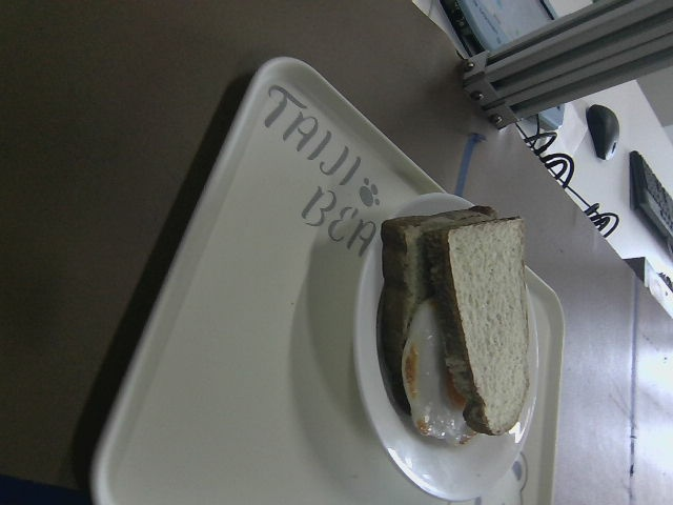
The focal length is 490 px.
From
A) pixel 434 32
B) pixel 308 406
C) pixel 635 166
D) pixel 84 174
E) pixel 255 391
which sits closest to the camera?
pixel 84 174

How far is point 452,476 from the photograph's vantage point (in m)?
0.319

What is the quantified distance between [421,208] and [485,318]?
8.3 cm

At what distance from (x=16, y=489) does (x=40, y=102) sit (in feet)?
0.514

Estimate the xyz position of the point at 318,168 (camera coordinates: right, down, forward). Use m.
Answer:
(-0.012, -0.055, 0.312)

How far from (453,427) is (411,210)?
145 millimetres

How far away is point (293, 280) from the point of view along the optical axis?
287mm

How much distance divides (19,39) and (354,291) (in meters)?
0.218

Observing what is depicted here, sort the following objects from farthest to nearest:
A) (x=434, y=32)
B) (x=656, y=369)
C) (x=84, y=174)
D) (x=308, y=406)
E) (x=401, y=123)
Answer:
(x=656, y=369) → (x=434, y=32) → (x=401, y=123) → (x=308, y=406) → (x=84, y=174)

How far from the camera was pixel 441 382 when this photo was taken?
0.306 m

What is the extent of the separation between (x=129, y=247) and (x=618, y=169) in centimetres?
103.2

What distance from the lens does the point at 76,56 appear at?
0.726ft

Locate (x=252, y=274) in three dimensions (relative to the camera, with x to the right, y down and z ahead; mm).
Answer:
(-46, 10, 268)

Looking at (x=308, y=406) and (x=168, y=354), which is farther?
(x=308, y=406)

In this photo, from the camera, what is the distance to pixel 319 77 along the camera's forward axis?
30.8cm

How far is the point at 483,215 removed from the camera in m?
0.344

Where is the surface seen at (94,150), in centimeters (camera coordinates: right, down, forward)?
(-11.0, -4.7, 22.1)

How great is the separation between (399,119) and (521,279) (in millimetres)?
150

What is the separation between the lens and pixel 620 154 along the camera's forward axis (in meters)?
1.019

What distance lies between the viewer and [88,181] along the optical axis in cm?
21.7

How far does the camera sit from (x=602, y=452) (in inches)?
20.75

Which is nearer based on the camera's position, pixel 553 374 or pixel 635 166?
pixel 553 374

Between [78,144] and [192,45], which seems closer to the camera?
[78,144]
